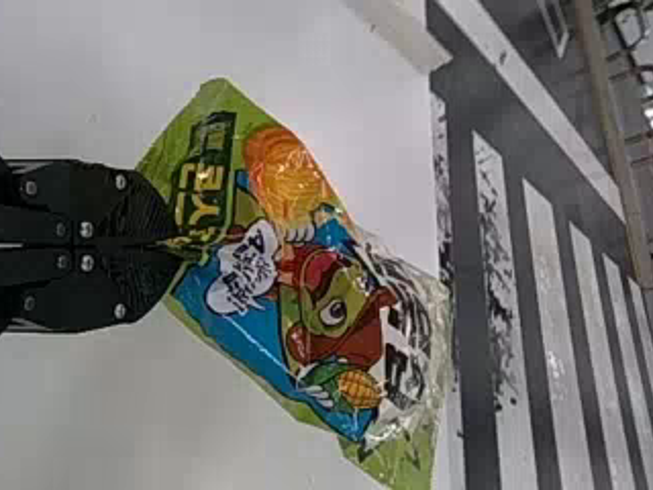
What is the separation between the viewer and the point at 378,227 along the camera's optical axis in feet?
1.669

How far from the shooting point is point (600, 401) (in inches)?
132.23

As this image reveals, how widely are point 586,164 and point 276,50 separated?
5.310 metres

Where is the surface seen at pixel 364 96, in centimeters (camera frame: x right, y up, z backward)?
(4.7, 18.6, -55.5)

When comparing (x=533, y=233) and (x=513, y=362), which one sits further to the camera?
(x=533, y=233)

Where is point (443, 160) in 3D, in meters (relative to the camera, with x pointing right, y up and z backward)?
(0.628, 0.456, -2.396)

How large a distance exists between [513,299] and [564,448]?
94.3 cm

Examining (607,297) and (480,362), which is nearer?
(480,362)

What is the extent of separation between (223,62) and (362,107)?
0.203 meters

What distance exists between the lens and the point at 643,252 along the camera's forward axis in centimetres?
554.4

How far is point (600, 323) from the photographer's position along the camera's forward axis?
385.2 centimetres

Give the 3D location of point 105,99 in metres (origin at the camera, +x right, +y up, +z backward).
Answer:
(-0.157, 0.104, -0.308)

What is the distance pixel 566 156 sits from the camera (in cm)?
431.4

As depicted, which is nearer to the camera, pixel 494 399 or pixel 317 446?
pixel 317 446

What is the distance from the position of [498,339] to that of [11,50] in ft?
8.062

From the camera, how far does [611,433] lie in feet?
10.942

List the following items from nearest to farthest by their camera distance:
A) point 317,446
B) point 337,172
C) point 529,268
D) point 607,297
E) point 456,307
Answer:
point 317,446 < point 337,172 < point 456,307 < point 529,268 < point 607,297

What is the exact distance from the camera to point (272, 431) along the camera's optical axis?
34.6 centimetres

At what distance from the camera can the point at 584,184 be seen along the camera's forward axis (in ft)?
15.078

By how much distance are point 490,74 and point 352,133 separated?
321.5 centimetres

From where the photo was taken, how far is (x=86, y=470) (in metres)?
0.248

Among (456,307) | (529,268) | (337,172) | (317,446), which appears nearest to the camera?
(317,446)

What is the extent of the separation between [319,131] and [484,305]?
2.096 metres
